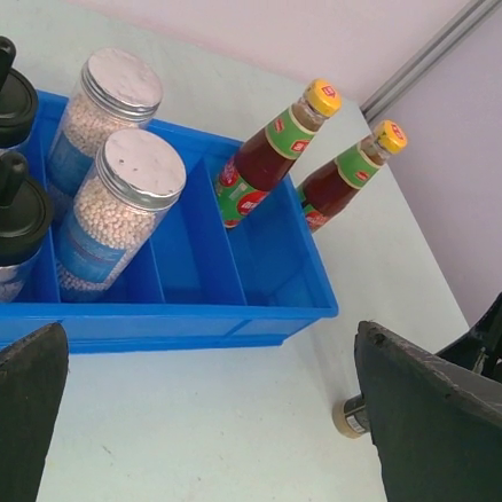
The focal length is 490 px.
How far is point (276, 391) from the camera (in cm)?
48.6
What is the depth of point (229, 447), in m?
0.43
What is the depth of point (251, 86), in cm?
74.3
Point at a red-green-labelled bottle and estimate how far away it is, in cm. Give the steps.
Pixel: (258, 165)
Endpoints: (220, 210), (330, 85)
Size in the image = √((330 - 220)² + (210 - 85)²) = 167 px
Real size ≈ 15.7 cm
Distance from the camera = focal length × real size / size in the image = 490 × 15.7 / 167 = 46.1 cm
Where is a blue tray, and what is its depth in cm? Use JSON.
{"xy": [218, 289], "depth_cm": 46.5}
